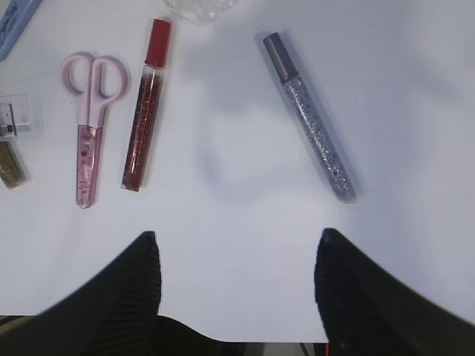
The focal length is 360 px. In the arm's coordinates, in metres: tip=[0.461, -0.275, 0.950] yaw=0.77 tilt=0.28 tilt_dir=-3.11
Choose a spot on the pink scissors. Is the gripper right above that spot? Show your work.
Pink scissors: at (90, 125)
Spot straight below the gripper: (275, 149)
Error right in the image ≈ -0.145 m
Error up in the image ≈ 0.014 m
Image right, in the arm's axes = (cos(yaw), sin(yaw)) = (cos(0.77), sin(0.77)) = (0.718, 0.696)
Image up, in the arm's axes = (-sin(yaw), cos(yaw)) = (-0.696, 0.718)
Move = error right * image right + error up * image up = -0.145 * (0.718, 0.696) + 0.014 * (-0.696, 0.718) = (-0.114, -0.091) m
Target = tip + move = (0.461, -0.275) + (-0.114, -0.091) = (0.347, -0.366) m
Distance to move = sqrt((-0.114)^2 + (-0.091)^2) = 0.146 m
Lined up (within 0.02 m)? 0.146 >= 0.02, so no
